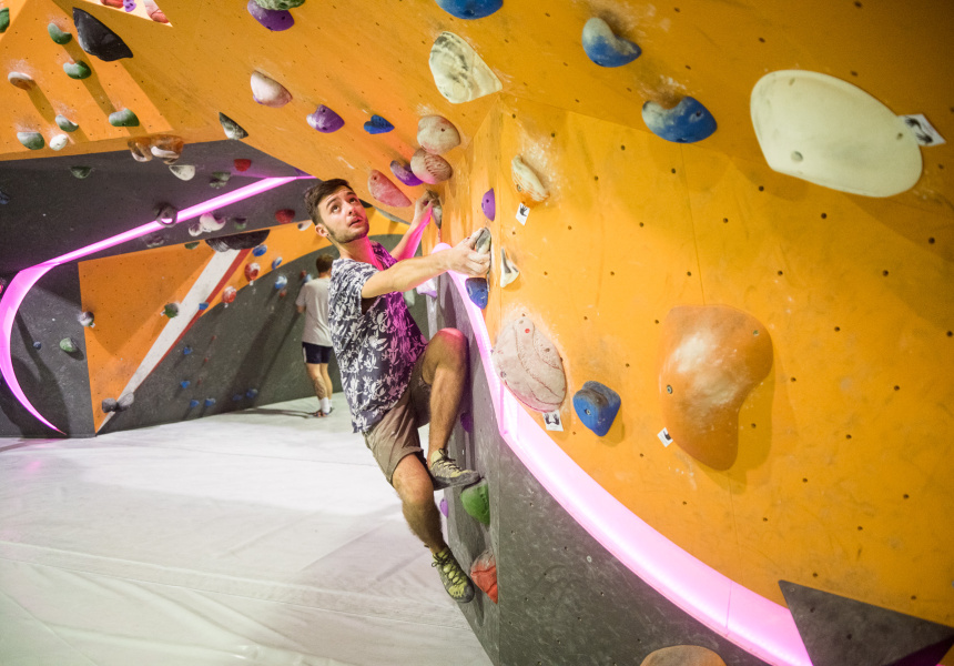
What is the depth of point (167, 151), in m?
2.775
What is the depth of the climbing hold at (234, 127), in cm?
250.2
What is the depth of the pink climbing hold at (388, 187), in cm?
234.2
